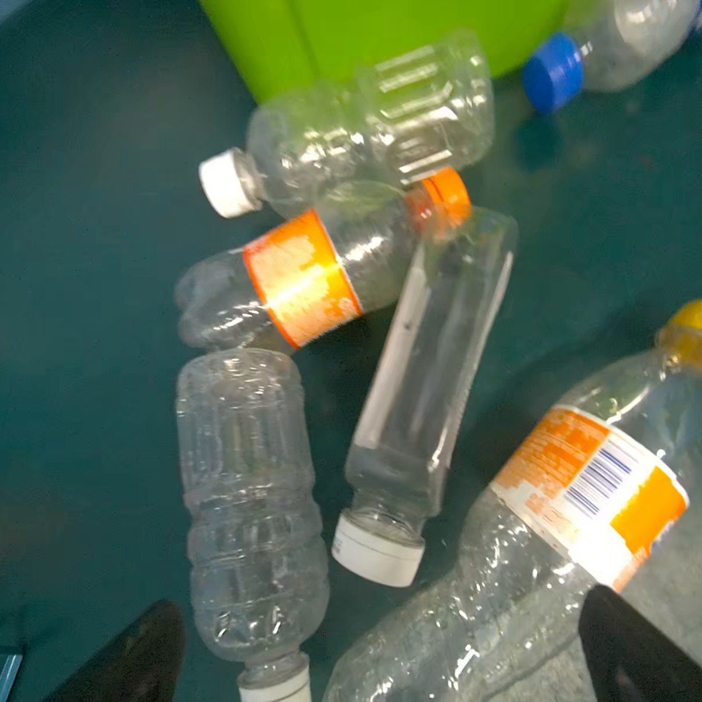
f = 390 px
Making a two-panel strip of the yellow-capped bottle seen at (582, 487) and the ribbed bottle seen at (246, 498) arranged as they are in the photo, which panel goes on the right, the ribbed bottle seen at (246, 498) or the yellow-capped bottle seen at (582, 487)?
the yellow-capped bottle
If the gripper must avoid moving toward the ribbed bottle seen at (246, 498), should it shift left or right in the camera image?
right
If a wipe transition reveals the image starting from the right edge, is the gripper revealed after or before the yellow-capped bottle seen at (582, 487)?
after
